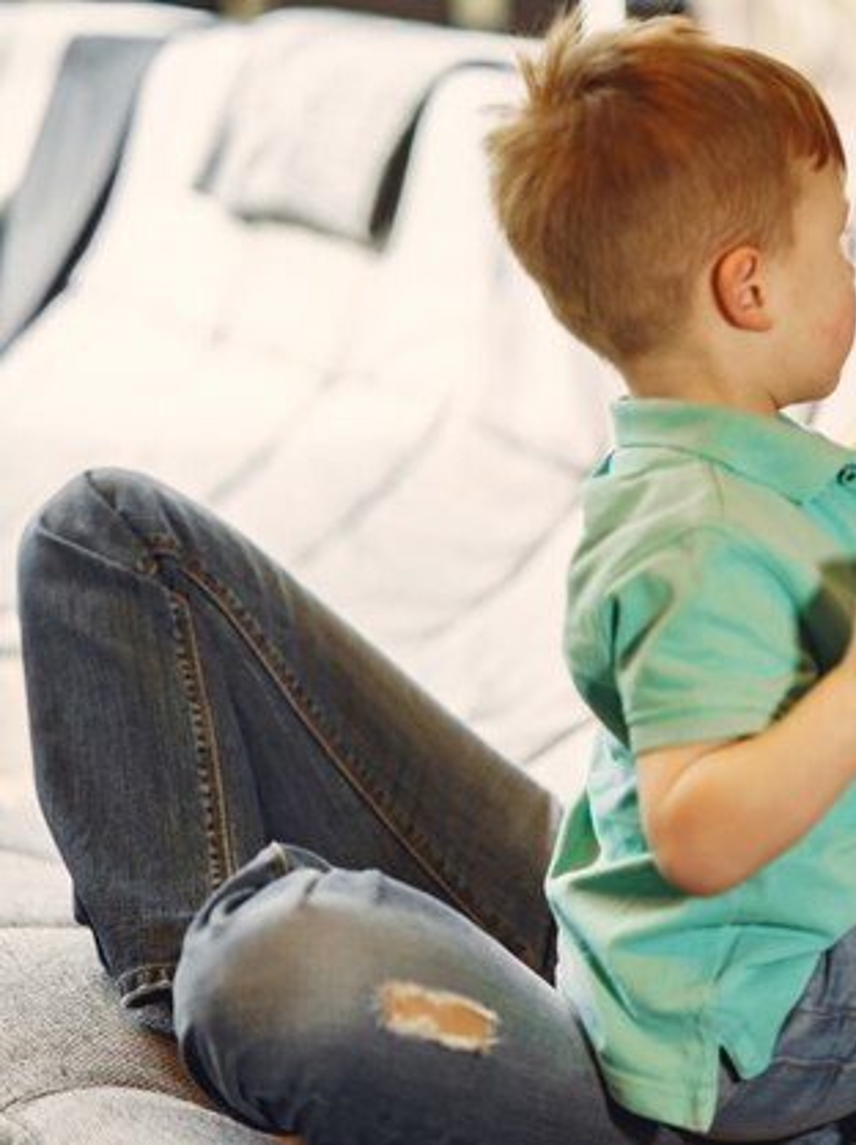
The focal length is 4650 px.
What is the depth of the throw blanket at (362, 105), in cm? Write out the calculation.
Opposite edges: (266, 16), (510, 66)
Physical size: about 24.2 cm
Apparent size = sqrt((510 - 266)^2 + (66 - 16)^2) = 249 px
Depth = focal length * physical size / apparent size = 4650 * 24.2 / 249 = 451.9 cm
